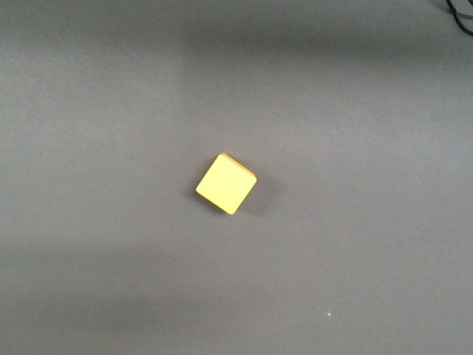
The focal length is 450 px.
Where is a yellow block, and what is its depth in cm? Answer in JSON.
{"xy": [227, 182], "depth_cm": 49.4}
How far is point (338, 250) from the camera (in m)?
0.560
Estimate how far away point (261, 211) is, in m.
0.554
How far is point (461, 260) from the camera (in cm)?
55.8
